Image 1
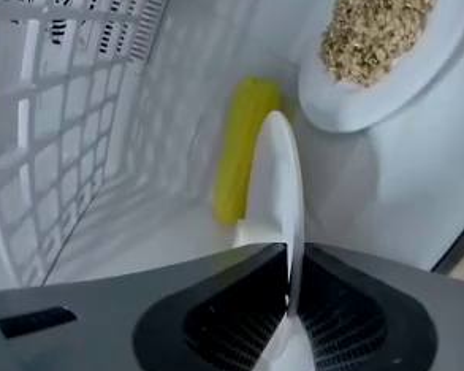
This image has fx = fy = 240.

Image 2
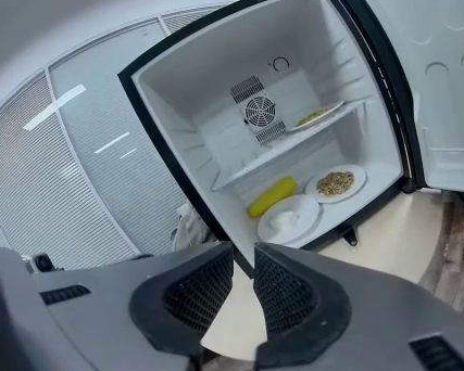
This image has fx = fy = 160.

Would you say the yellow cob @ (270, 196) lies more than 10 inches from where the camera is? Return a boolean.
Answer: True
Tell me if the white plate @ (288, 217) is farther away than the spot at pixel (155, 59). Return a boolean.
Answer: True
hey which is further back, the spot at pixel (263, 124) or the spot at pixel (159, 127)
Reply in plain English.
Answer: Out of the spot at pixel (263, 124) and the spot at pixel (159, 127), the one further from the camera is the spot at pixel (263, 124).
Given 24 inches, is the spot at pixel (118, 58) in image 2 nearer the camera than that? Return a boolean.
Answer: False
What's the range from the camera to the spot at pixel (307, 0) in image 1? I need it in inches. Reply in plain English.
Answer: The distance between the lens and the spot at pixel (307, 0) in image 1 is 6.7 inches.
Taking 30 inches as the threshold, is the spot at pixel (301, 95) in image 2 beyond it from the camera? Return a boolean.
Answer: False
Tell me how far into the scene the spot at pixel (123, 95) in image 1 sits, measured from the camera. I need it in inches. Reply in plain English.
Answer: The estimated depth of the spot at pixel (123, 95) in image 1 from the camera is 9.0 inches.
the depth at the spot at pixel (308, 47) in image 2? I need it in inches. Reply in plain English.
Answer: The range from the camera to the spot at pixel (308, 47) in image 2 is 11.0 inches.
